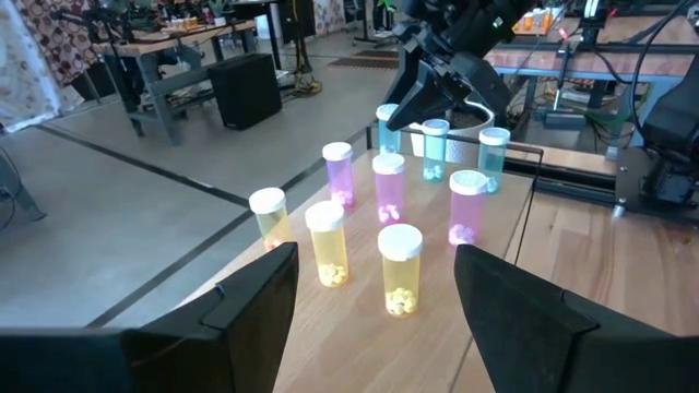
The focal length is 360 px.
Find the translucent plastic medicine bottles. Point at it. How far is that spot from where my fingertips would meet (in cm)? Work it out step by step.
Where the fingertips would meet: at (384, 261), depth ~ 11.0 cm
Translucent plastic medicine bottles: at (399, 269), depth ~ 21.7 cm
Ahead = object depth - fingertip depth = 21.7 - 11.0 = 10.7 cm
Right of the fingertips ~ 1.9 cm
Down from the fingertips ~ 2.4 cm
Distance = sqrt(ahead**2 + right**2 + down**2) = sqrt(10.7**2 + 1.9**2 + 2.4**2) = 11.1 cm
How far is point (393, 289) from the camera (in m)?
0.23
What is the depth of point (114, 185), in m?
2.62
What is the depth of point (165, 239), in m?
2.00
